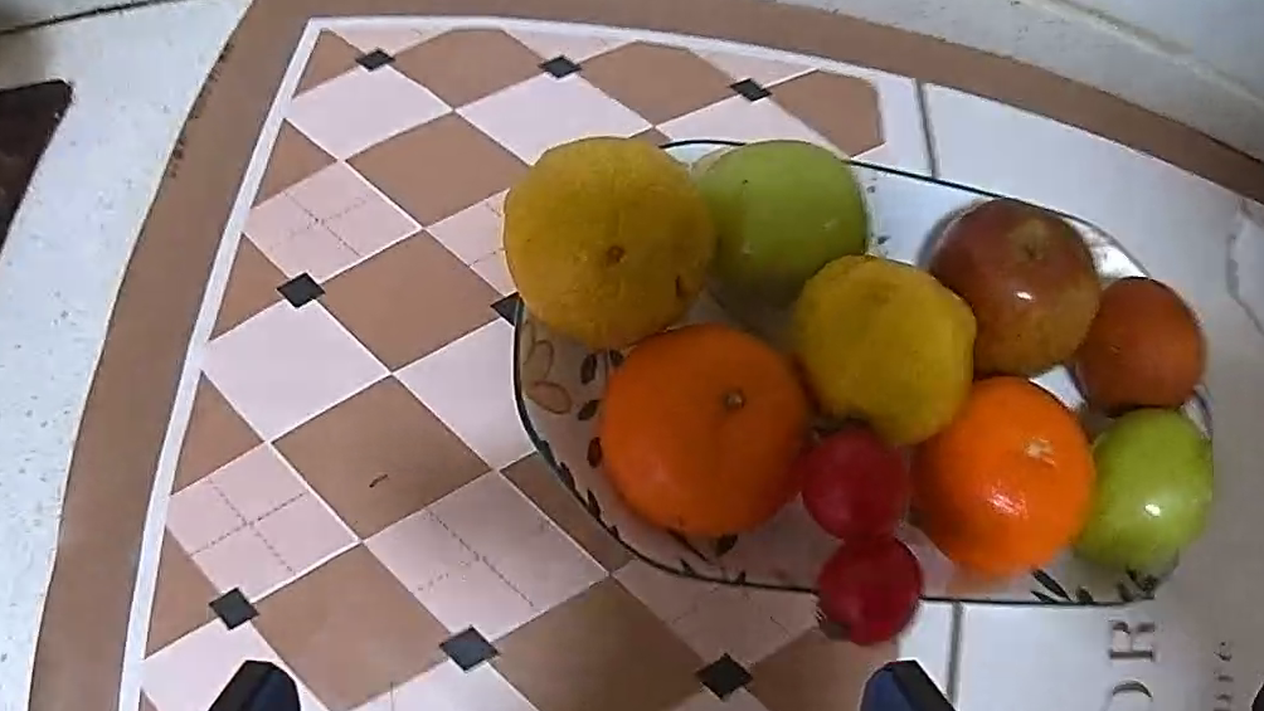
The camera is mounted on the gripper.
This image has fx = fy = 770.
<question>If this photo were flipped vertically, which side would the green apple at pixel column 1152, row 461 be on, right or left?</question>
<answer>right</answer>
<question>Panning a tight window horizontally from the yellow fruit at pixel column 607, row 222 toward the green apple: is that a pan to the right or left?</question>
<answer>right</answer>
